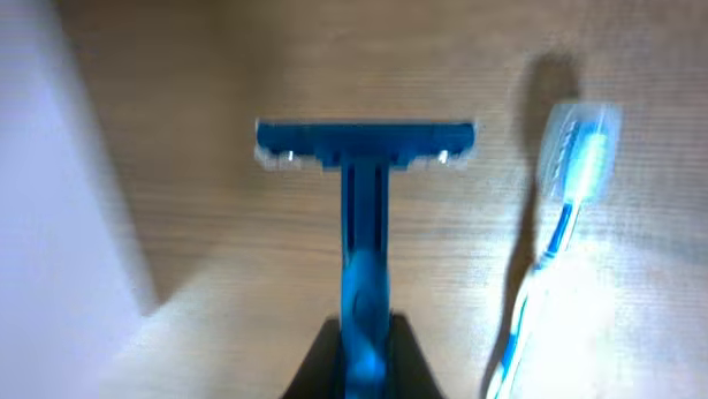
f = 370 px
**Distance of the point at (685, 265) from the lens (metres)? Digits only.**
0.17

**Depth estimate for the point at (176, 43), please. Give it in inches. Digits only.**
6

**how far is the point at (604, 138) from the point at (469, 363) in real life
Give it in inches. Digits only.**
6

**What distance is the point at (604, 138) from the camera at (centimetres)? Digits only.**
13

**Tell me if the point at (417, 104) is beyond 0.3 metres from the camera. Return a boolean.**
false

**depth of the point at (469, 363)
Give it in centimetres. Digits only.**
21

